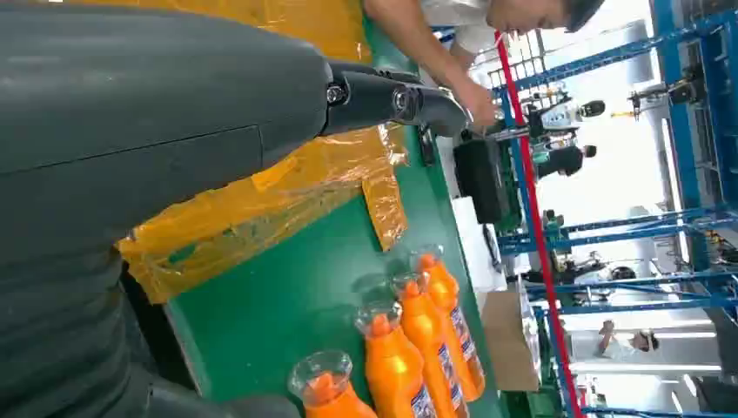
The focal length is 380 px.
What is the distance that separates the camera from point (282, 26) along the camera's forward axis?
450 mm

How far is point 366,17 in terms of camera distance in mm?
691

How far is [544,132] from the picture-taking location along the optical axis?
99.54 inches
